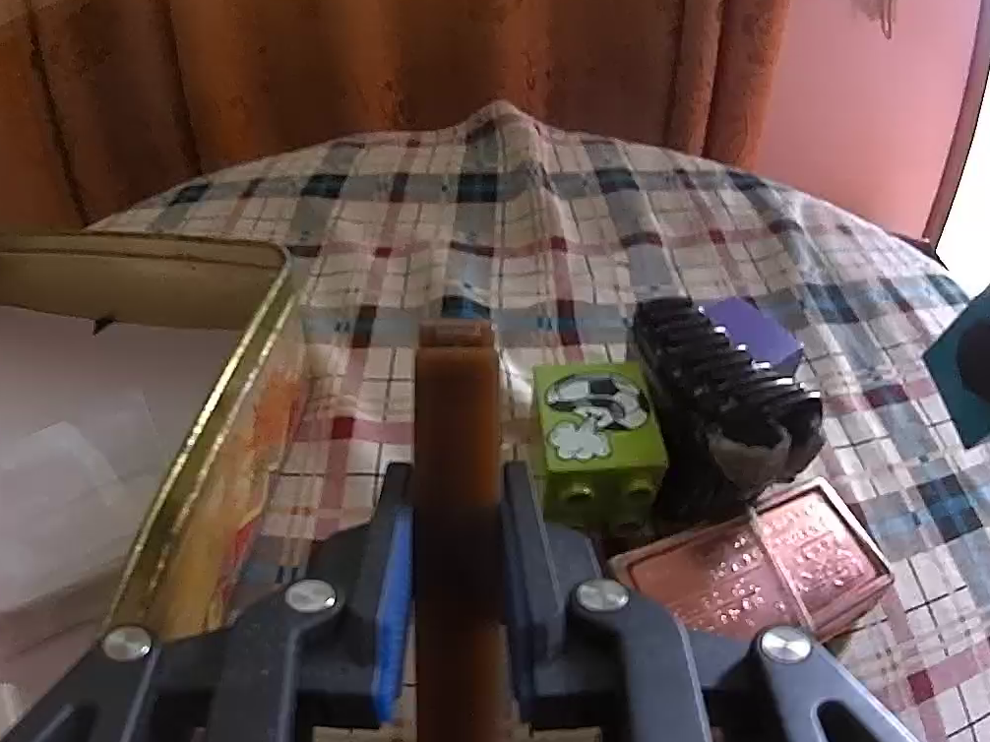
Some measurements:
[request] When adding a border on one side to centre the gold tin tray at (158, 280), which side gets the border, left or right?
[reply] left
[request] If the robot shifts sideways to the camera's left, does it go toward or away from the gold tin tray at (158, 280)?
[reply] toward
